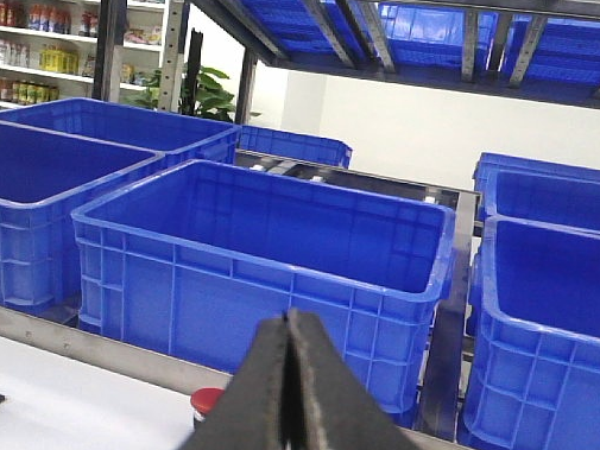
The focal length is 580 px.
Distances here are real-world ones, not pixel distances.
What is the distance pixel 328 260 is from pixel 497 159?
1.13 m

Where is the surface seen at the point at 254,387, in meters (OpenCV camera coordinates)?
(-0.007, 0.024, 0.086)

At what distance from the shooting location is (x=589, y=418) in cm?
56.6

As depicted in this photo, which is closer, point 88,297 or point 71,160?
point 88,297

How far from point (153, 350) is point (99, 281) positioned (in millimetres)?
104

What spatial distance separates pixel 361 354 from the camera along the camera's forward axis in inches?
24.27

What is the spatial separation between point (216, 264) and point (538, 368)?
0.33 m

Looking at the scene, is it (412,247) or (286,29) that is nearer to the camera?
(412,247)

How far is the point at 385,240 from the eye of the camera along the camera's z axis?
2.926 ft

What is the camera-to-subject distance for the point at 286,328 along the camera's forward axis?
0.349 ft

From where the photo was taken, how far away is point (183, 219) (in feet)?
3.09

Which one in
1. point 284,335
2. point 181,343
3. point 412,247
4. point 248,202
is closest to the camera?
point 284,335

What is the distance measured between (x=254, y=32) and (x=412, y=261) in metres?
1.57

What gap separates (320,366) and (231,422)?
0.062 feet

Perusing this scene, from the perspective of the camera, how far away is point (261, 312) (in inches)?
25.15

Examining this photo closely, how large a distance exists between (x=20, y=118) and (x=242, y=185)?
23.07 inches

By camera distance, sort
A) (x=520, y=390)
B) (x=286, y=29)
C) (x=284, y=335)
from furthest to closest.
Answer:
(x=286, y=29) → (x=520, y=390) → (x=284, y=335)

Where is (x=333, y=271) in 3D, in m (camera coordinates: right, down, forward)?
(0.052, 0.073, 0.927)

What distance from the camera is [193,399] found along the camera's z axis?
53.2 cm

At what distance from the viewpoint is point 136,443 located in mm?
581

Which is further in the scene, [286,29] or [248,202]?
[286,29]

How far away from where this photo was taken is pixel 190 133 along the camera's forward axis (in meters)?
1.30

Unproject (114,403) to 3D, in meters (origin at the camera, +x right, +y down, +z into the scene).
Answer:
(-0.202, 0.193, 0.642)
